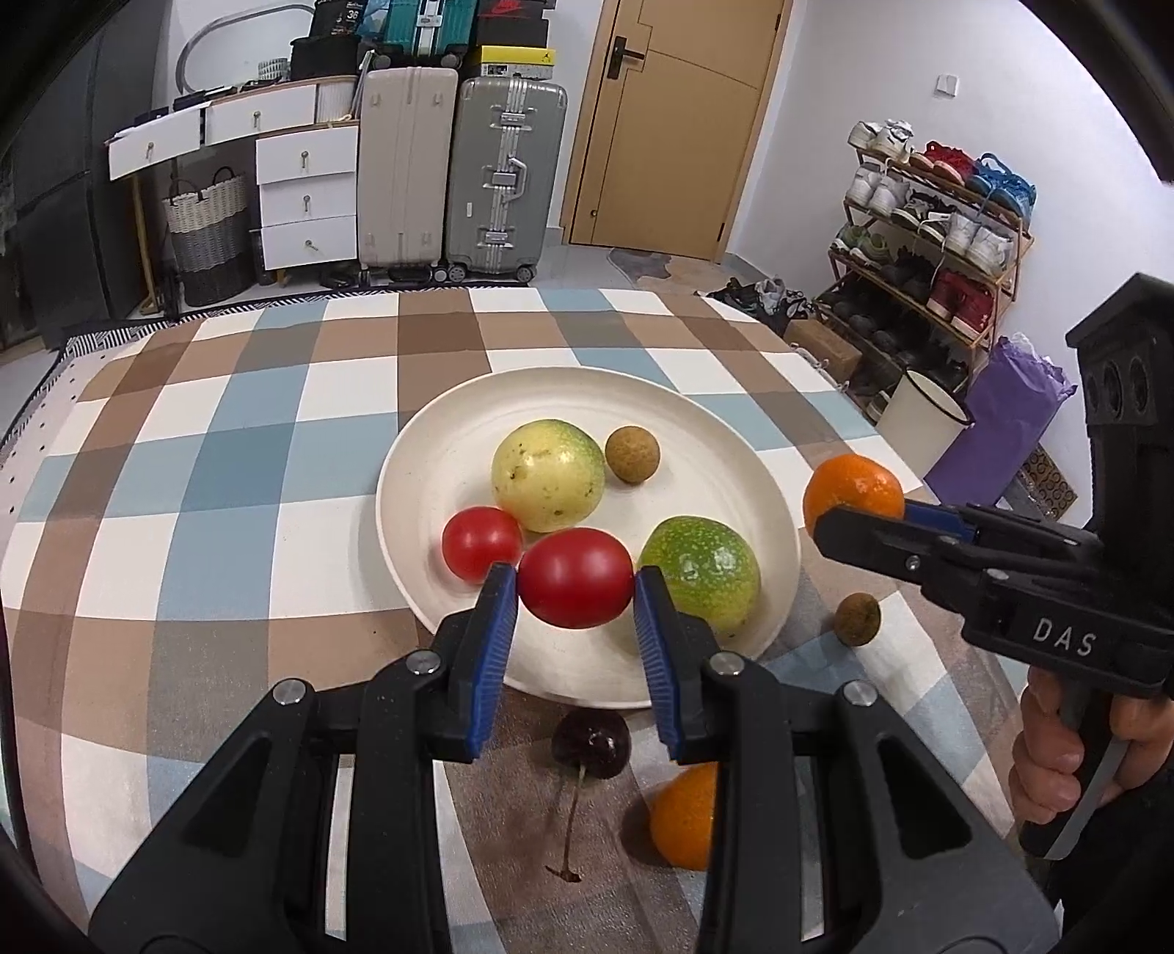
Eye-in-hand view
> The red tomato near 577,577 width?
about 3.1 cm
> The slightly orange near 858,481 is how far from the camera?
about 13.8 cm
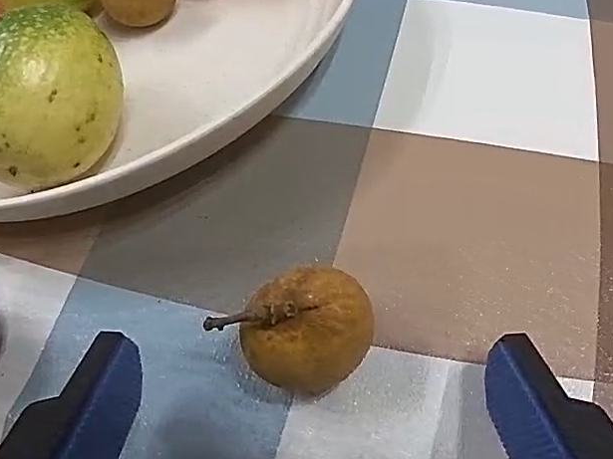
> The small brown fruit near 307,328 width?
about 2.7 cm
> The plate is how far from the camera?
about 19.7 cm
